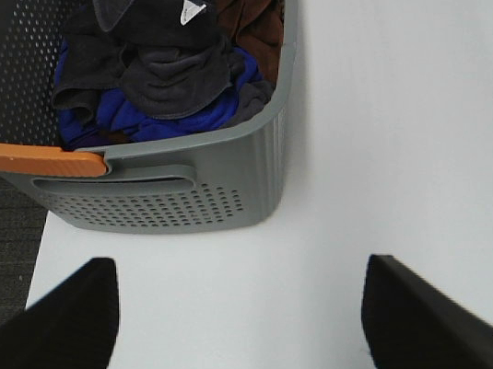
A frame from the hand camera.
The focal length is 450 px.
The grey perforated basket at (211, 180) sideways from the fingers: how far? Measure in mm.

Left by 18mm.

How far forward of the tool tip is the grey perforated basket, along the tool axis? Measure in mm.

About 212mm.

